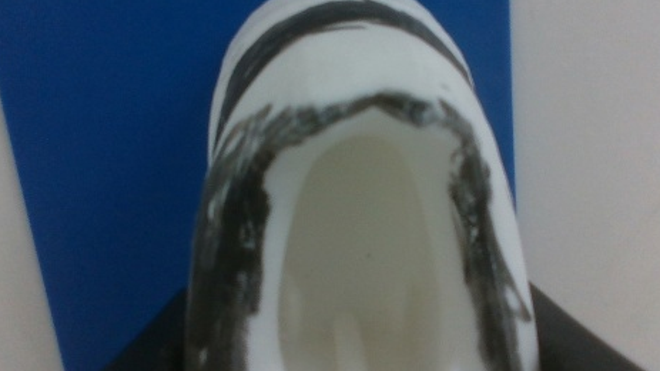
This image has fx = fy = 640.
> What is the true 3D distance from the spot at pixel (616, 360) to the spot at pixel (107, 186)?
roughly 10.2 centimeters
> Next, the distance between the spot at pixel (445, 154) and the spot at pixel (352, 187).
roughly 1.4 centimeters
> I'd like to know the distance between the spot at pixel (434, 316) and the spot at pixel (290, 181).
roughly 3.0 centimeters
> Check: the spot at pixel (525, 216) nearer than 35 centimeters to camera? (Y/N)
Y
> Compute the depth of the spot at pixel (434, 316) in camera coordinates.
roughly 9.5 centimeters
